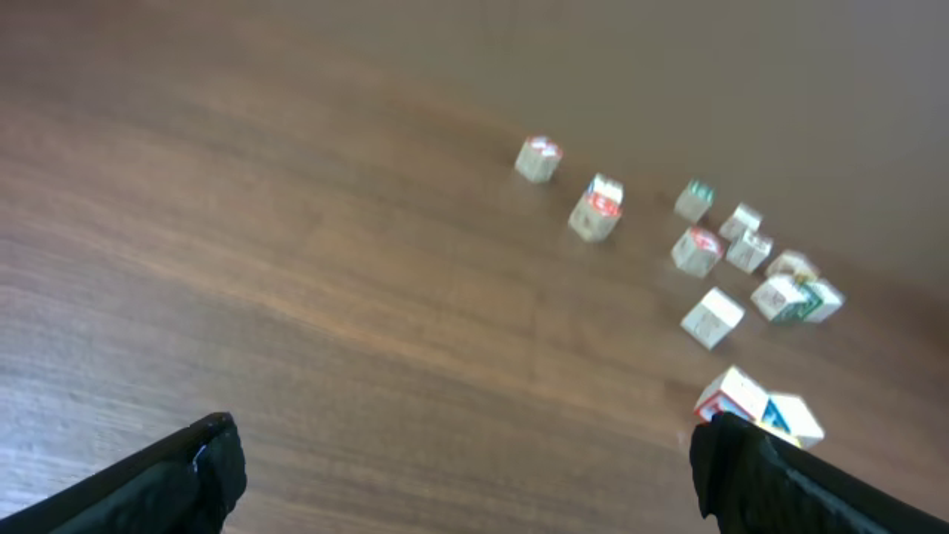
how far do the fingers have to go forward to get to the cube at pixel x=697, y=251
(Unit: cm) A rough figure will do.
34 centimeters
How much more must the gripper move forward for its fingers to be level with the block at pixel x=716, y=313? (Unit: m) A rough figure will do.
0.25 meters
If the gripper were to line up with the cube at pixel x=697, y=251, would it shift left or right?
right
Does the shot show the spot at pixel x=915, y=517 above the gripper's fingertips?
no
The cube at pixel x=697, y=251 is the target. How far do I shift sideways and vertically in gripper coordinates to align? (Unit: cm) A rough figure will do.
21 centimeters to the right; 11 centimeters down
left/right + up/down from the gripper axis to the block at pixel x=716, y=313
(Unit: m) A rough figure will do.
0.19 meters to the right; 0.12 meters down
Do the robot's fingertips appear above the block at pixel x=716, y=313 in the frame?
no
